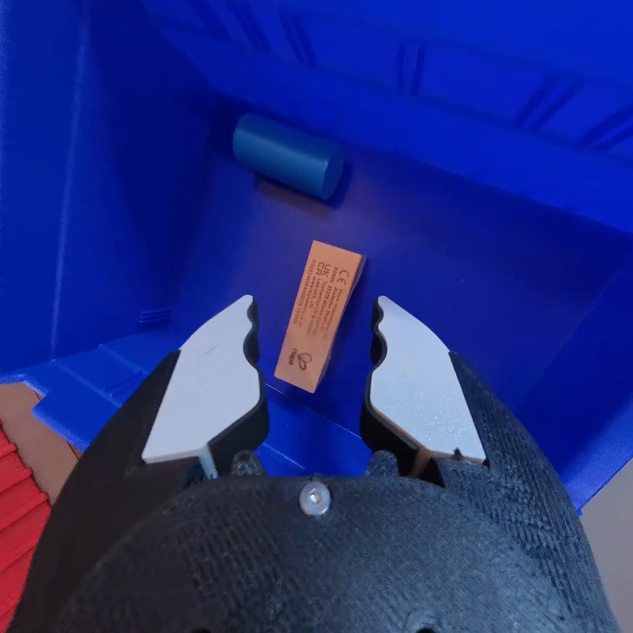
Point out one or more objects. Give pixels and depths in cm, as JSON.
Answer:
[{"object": "pale orange block", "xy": [316, 315], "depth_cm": 15.8}, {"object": "blue cylinder pillar", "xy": [287, 156], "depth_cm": 14.7}]

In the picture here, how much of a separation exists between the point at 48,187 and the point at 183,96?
0.306 ft

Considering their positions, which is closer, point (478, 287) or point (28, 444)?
point (478, 287)

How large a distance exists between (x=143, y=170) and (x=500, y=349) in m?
0.244

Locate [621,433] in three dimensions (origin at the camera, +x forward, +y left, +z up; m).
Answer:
(0.111, -0.127, -0.048)

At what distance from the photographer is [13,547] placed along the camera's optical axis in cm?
25.8

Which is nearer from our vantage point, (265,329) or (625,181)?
(625,181)

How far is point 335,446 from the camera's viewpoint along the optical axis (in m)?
0.184

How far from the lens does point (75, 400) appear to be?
0.486ft

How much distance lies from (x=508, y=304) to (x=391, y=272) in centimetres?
6.9

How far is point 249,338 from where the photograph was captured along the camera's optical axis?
0.330ft

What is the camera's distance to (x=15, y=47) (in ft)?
0.338

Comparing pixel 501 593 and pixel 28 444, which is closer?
pixel 501 593

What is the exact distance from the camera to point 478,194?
5.89 inches

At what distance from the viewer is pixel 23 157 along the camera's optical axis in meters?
0.118

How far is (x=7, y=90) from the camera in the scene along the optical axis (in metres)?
0.106

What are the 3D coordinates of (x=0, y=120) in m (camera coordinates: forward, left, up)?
(0.108, 0.129, 0.080)

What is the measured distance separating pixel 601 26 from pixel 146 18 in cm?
18.3
